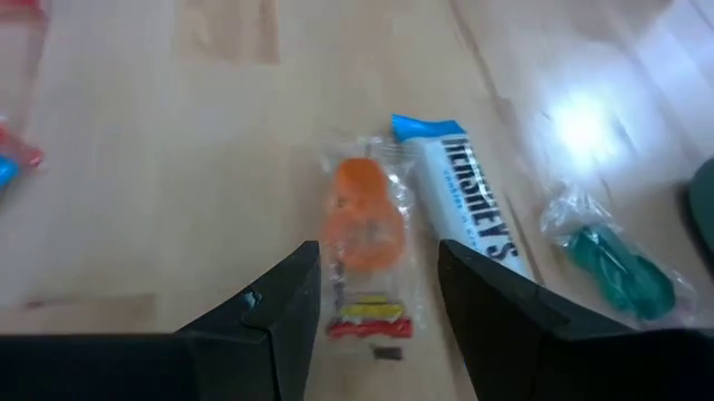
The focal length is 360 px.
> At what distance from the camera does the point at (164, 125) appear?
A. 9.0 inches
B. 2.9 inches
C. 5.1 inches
C. 5.1 inches
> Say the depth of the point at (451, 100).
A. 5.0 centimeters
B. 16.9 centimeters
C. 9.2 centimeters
B. 16.9 centimeters
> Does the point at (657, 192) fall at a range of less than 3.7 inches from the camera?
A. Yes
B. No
B. No
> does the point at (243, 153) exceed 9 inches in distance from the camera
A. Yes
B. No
B. No
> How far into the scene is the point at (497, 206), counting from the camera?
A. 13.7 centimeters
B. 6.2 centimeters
A. 13.7 centimeters
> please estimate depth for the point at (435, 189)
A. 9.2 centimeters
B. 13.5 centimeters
B. 13.5 centimeters
